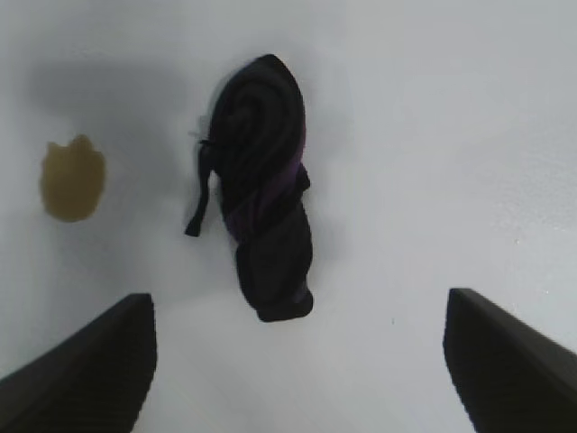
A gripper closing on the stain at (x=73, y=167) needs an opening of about 3.7 cm.
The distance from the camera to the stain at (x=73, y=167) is 26.0 cm.
